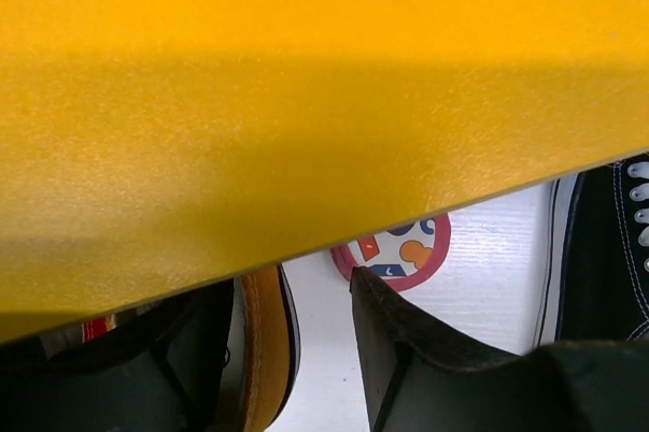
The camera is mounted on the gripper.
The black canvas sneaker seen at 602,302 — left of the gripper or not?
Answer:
no
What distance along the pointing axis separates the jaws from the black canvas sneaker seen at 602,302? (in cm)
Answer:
5.0
